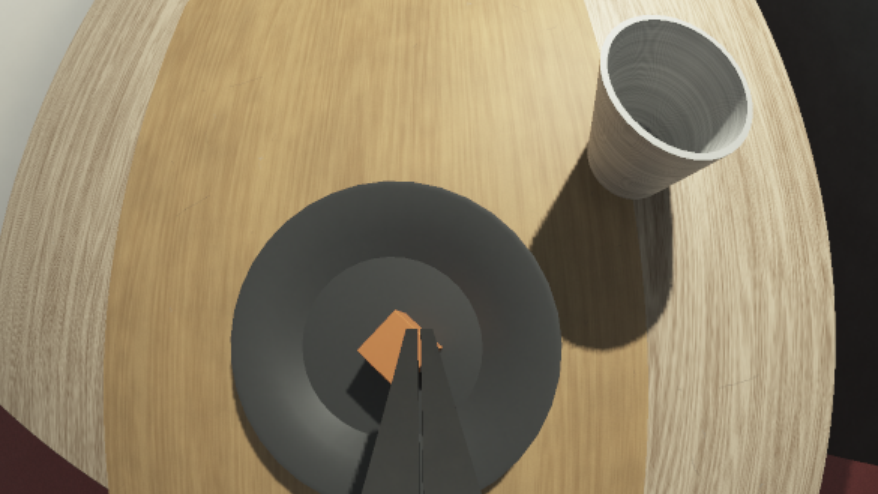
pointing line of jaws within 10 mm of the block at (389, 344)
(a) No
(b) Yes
(a) No
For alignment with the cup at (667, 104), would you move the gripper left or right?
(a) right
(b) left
(a) right
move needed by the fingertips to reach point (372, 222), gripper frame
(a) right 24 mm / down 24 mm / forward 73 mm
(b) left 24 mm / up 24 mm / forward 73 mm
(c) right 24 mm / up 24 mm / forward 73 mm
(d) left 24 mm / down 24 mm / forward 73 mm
(b) left 24 mm / up 24 mm / forward 73 mm
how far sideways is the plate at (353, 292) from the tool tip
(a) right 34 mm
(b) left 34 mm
(b) left 34 mm
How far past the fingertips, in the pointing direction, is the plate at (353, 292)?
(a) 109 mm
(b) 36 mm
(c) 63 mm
(c) 63 mm
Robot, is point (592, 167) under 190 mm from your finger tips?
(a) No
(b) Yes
(b) Yes
